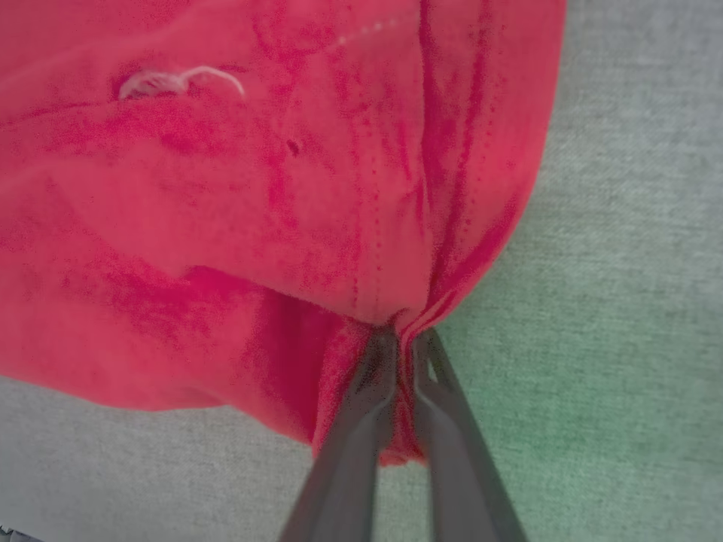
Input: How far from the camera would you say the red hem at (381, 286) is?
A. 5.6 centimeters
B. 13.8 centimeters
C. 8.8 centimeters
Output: C. 8.8 centimeters
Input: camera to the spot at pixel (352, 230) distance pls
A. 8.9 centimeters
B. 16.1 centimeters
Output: A. 8.9 centimeters
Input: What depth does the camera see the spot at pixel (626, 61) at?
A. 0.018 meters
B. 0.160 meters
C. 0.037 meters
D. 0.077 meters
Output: D. 0.077 meters
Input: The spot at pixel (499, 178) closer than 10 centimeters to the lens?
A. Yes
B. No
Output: A. Yes
